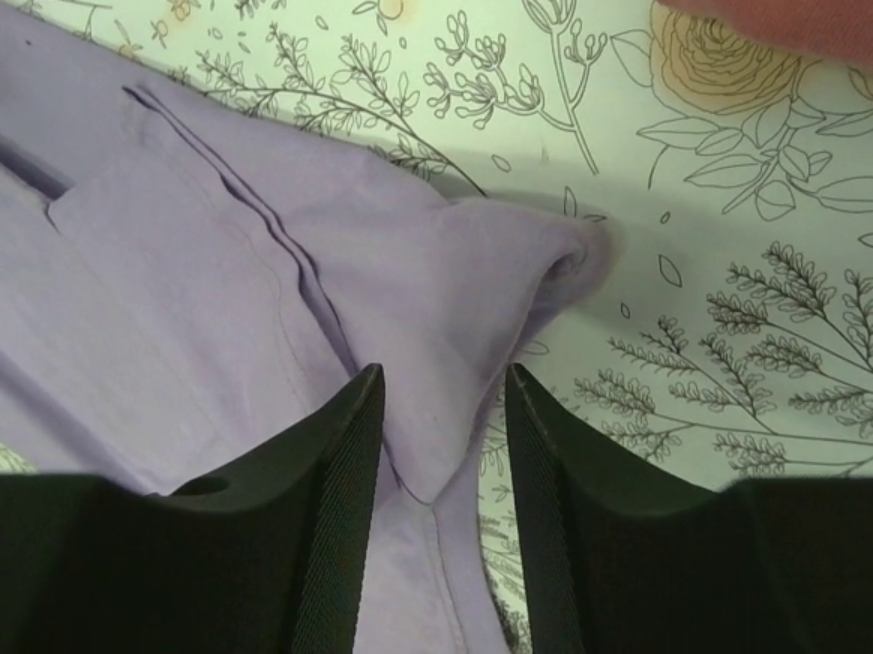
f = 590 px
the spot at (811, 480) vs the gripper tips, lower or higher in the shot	lower
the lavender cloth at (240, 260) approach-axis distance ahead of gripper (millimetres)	91
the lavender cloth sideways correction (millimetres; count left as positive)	87
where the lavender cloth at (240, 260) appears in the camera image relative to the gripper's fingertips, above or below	above
